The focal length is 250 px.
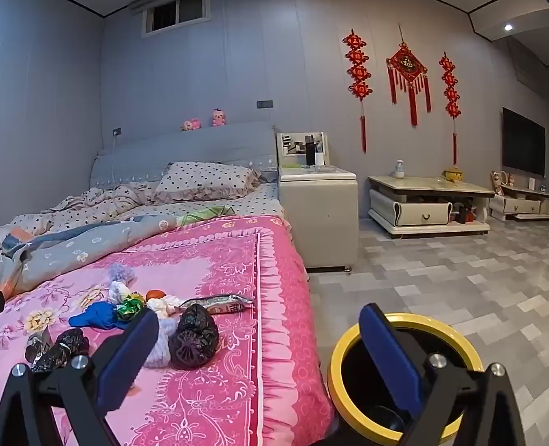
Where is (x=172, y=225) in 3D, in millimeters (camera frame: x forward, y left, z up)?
(969, 417, -7)

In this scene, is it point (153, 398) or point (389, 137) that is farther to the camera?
point (389, 137)

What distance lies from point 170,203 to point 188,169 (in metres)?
0.362

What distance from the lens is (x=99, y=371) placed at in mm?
55

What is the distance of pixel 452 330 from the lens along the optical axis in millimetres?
350

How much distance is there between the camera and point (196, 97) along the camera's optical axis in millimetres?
2299

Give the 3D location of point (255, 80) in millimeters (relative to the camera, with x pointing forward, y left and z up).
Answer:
(2255, 166, 1458)

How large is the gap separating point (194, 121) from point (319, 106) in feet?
4.186

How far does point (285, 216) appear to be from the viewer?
1377 millimetres

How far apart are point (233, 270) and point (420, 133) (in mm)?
2745

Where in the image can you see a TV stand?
(523,202)

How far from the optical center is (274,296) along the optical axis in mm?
452

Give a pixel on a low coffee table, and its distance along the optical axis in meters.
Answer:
(425, 206), 1.885 meters

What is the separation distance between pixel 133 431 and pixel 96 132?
315.7 cm

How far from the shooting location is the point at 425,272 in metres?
1.419

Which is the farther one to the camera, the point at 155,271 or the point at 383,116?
the point at 383,116

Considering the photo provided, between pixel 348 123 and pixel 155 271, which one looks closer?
pixel 155 271

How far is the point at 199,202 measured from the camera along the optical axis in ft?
5.706

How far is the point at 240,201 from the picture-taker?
155.8 centimetres

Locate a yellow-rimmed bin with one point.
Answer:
(360,381)

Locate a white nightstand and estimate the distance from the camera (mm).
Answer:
(317, 210), 1413 mm
